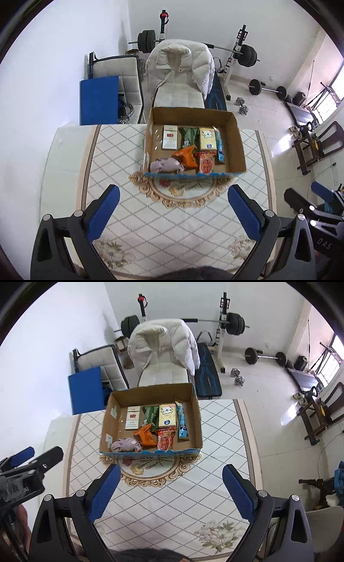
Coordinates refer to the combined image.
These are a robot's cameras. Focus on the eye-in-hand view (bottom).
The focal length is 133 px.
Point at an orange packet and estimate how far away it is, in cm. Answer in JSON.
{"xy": [146, 437], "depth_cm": 46.6}
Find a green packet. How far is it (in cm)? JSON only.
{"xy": [151, 416], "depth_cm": 49.9}
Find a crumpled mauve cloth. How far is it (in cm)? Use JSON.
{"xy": [126, 445], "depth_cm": 45.8}
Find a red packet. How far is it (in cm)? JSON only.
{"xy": [165, 440], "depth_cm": 47.0}
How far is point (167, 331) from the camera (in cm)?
86.3
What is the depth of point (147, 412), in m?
0.509
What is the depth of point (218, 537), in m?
0.328
